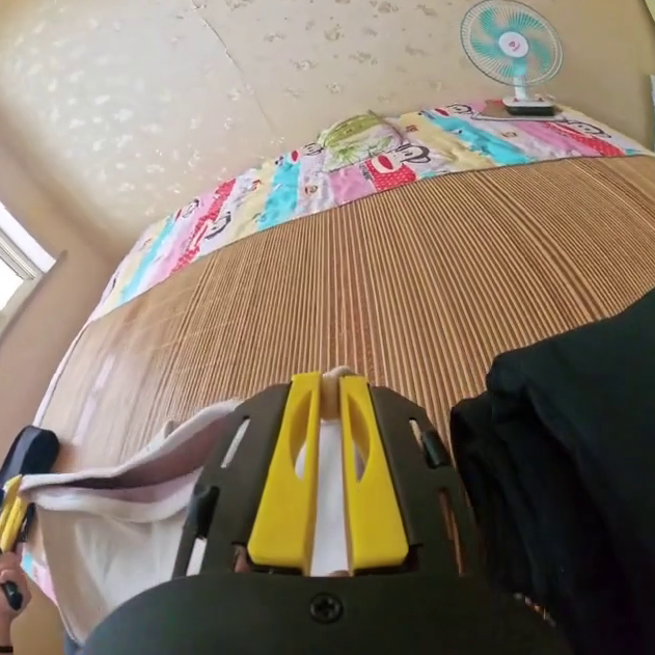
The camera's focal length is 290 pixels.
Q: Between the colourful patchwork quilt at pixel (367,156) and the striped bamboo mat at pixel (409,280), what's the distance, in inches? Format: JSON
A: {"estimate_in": 32.5}
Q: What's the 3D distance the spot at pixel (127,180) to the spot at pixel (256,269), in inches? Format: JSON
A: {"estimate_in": 63.2}
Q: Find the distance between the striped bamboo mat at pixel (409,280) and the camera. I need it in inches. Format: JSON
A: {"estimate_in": 20.5}
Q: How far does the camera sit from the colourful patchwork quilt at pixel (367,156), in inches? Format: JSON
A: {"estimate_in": 42.5}
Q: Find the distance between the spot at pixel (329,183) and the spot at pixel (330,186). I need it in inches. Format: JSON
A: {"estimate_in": 1.5}
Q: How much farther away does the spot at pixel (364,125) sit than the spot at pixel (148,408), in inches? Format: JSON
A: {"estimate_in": 25.5}
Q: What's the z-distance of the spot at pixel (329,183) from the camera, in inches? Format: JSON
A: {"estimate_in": 40.2}
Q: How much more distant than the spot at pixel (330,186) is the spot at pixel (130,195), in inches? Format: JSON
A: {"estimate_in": 24.4}
